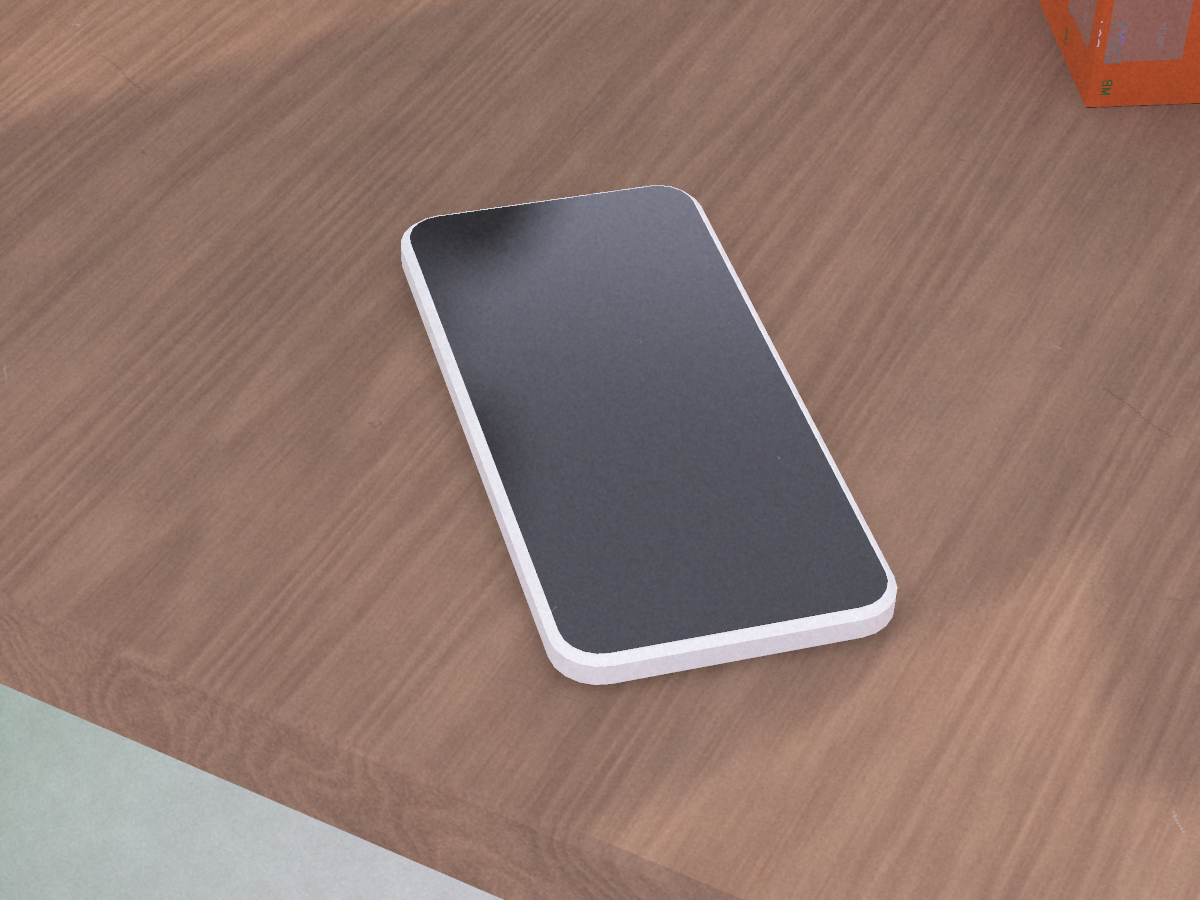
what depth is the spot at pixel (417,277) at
Looks like 60.1 centimetres.
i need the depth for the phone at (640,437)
Approximately 56.1 centimetres.
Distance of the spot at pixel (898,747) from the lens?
The camera is 50.9 centimetres from the spot at pixel (898,747).
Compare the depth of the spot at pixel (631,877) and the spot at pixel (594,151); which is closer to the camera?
That would be the spot at pixel (631,877).
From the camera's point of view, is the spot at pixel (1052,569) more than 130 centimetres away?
No.
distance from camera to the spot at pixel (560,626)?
It's about 51.9 centimetres away.
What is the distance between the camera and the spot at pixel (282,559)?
Its depth is about 54.2 centimetres.
